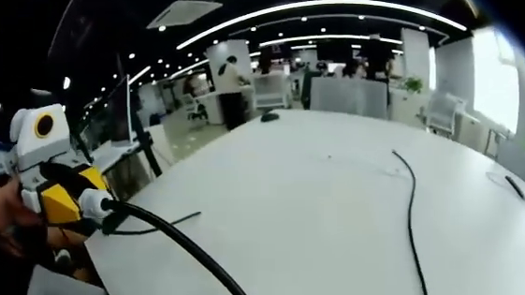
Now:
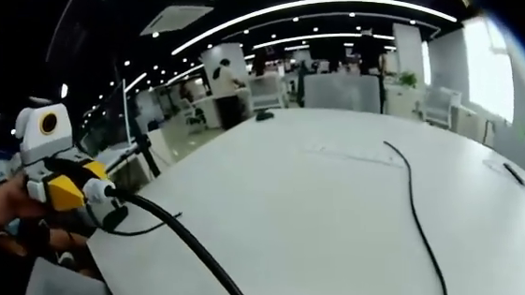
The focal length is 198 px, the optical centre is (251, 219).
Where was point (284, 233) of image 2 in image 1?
[286, 244]
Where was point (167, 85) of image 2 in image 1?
[170, 79]
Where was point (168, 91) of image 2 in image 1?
[172, 85]
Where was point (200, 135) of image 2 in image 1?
[202, 131]
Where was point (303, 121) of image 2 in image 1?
[308, 124]
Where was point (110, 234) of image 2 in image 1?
[111, 235]
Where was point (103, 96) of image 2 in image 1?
[105, 89]
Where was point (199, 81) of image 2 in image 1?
[203, 76]
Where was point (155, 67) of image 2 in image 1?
[160, 61]
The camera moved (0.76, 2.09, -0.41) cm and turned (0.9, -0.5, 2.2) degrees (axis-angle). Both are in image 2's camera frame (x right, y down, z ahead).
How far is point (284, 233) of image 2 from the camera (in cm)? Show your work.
Match in image 1: (286, 244)
Lens distortion: small
With the camera's turn undone = (286, 244) rotated by (-0.9, 0.5, -2.2) degrees = (289, 246)
Disparity in y = 246 - 233 = 13 px
Pixels from centre = 246 - 219 = 27 px
Depth = (focal length · move down - pixels from centre · move ahead) / disparity = (198 · 2.09 - 27 · (-0.41)) / 13 = (413.82 - (-11.07)) / 13 = 424.89 / 13 = 32.7 cm
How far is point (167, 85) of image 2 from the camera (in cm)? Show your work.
Match in image 1: (170, 79)
Lens distortion: too large to triangulate
Estimated depth ≈ 438.0 cm
